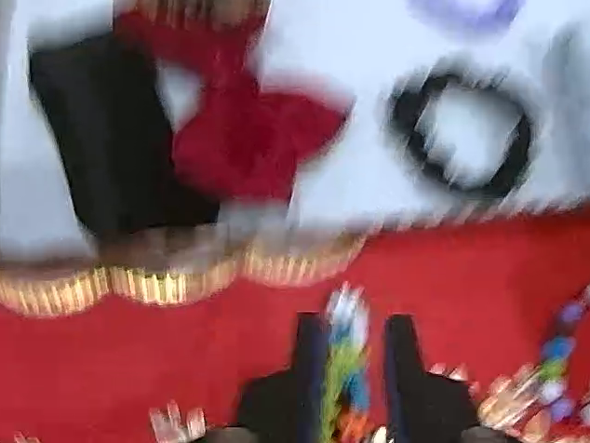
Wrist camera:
Suppose wrapping paper unrolled sideways across the frame reached the black scrunchie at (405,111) first and the red bow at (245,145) second. Which edge, right or left, did it start at?

Right

Sweeping the black scrunchie closer to the red bow: fingers go on which side of the black scrunchie, right or left, in the camera view?

Right

